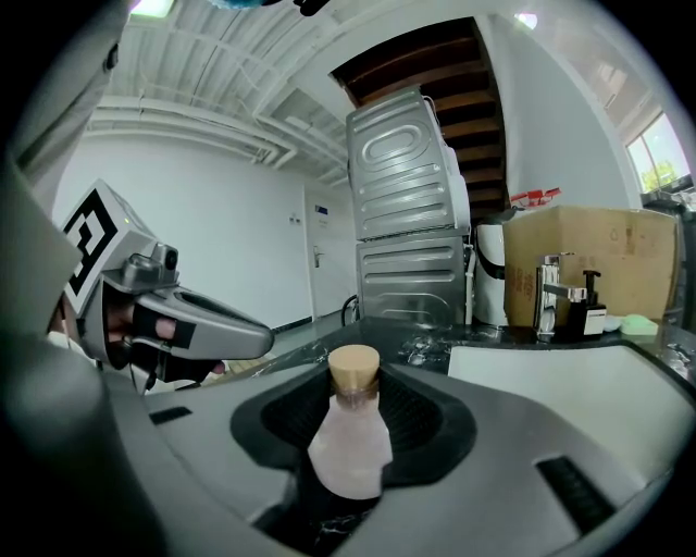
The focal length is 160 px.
1. What depth does the camera see pixel (310, 291) at?
It's about 2.38 m away.
2. depth from camera for pixel (493, 203)
Close to 1.56 m.
3. Quick one: depth of pixel (380, 341)?
The camera is 0.34 m from pixel (380, 341).
